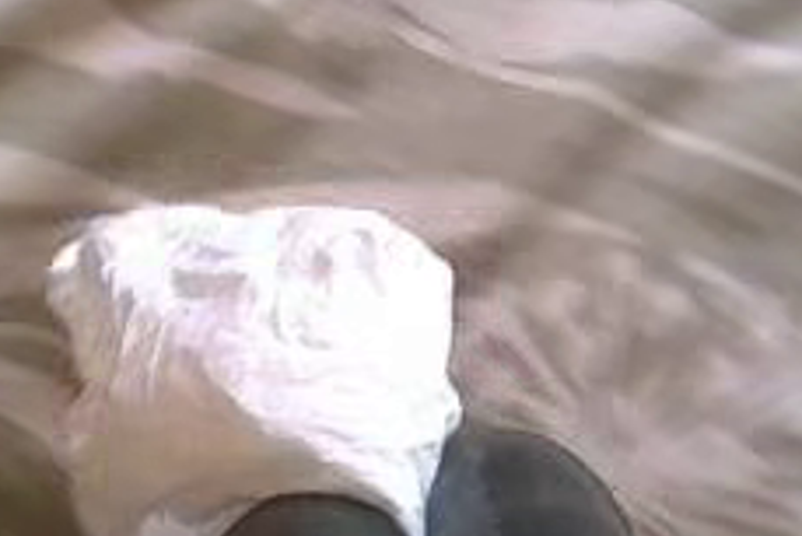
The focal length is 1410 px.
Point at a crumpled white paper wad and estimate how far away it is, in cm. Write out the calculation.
Position in the image: (253, 376)
Opposite edges: (64, 420), (451, 385)
Apparent span = √((451 - 64)² + (420 - 385)²) = 389 px
True span ≈ 2.8 cm
Distance from the camera = focal length · true span / apparent span = 1410 · 2.8 / 389 = 10.1 cm
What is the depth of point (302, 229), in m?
0.105
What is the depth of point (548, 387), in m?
0.260
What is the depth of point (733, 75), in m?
0.253
